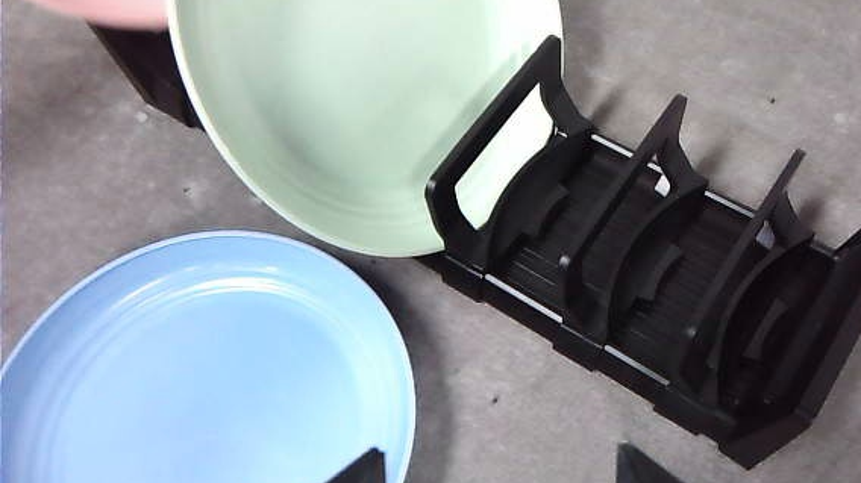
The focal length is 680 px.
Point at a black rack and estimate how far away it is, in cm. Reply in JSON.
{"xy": [708, 303], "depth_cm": 26.5}
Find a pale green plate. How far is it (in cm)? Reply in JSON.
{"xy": [338, 64], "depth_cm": 31.6}
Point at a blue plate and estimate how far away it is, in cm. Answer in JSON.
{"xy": [220, 368], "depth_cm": 34.1}
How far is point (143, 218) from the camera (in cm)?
38.2
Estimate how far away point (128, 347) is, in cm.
34.5
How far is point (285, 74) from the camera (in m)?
0.300
